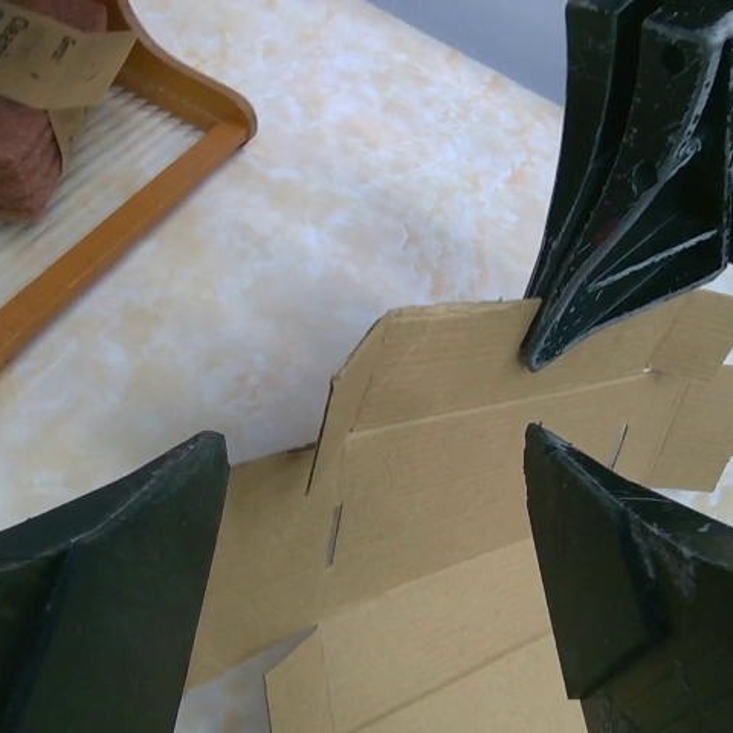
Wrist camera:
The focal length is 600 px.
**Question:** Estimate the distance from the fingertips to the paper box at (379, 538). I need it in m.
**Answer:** 0.111

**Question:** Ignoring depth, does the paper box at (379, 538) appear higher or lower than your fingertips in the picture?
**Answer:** lower

